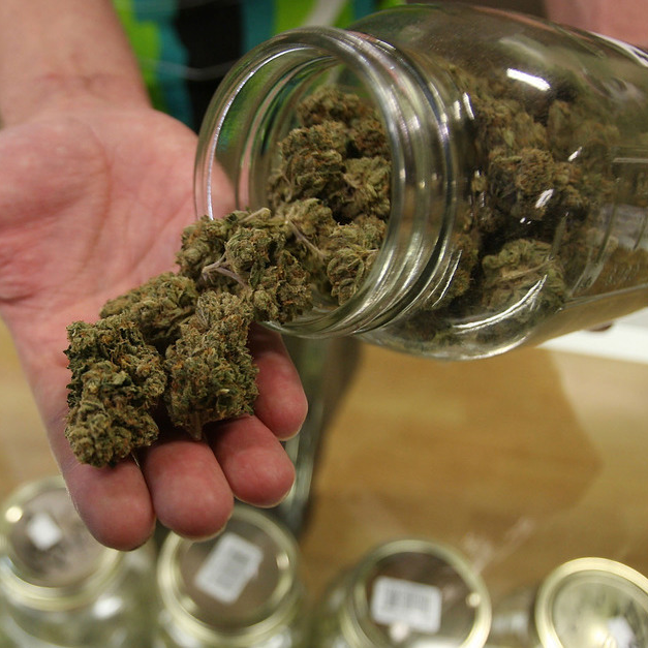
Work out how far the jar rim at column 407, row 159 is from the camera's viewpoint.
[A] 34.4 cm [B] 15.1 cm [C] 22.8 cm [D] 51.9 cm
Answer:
[C] 22.8 cm
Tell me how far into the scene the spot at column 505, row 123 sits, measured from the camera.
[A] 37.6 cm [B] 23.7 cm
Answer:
[B] 23.7 cm
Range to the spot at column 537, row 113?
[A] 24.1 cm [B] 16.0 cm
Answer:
[A] 24.1 cm
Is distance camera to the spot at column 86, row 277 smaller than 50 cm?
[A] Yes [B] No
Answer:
[A] Yes
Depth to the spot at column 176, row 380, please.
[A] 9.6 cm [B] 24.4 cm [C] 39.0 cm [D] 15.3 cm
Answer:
[B] 24.4 cm
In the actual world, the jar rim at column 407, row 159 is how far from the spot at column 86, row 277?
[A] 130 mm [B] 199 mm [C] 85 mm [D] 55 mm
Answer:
[A] 130 mm
